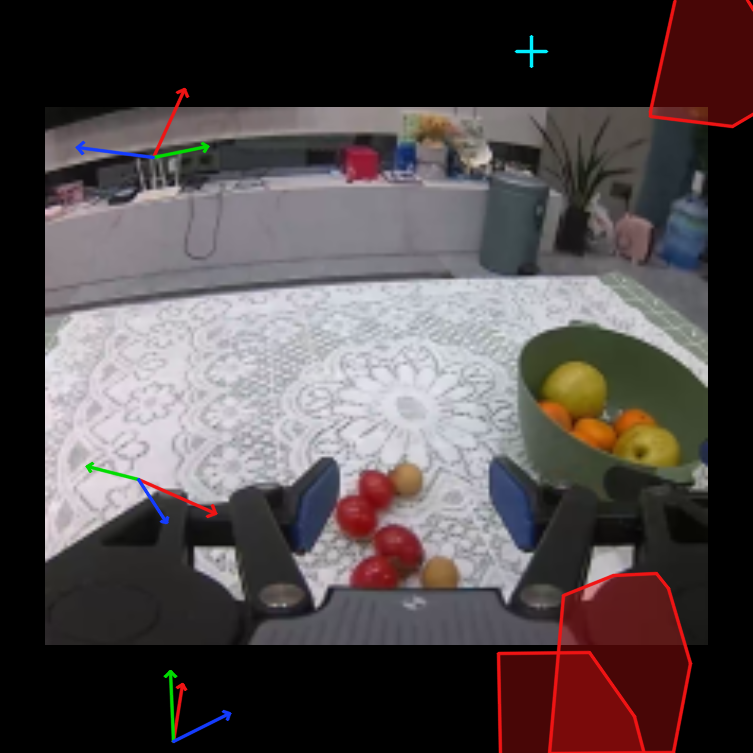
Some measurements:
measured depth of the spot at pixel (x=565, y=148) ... 186 cm.
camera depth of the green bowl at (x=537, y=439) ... 33 cm.
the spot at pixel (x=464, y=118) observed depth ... 176 cm.
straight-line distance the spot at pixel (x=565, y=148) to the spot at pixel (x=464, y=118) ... 55 cm.
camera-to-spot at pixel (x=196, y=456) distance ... 37 cm.
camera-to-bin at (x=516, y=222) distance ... 163 cm.
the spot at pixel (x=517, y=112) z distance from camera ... 179 cm.
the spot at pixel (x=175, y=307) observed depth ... 59 cm.
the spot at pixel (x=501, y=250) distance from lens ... 173 cm.
